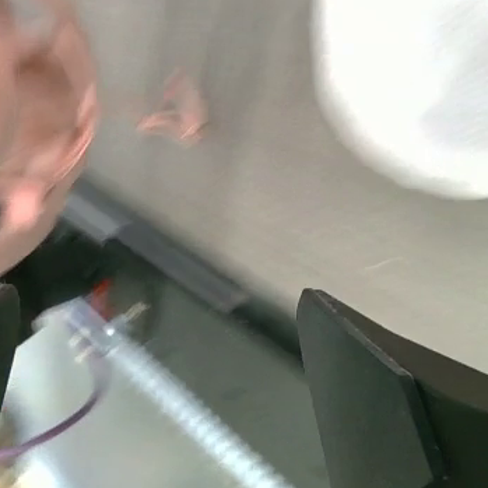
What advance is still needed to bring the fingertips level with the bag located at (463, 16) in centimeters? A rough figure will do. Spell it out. thirteen centimetres
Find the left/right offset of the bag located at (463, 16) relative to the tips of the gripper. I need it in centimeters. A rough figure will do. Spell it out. twelve centimetres to the right
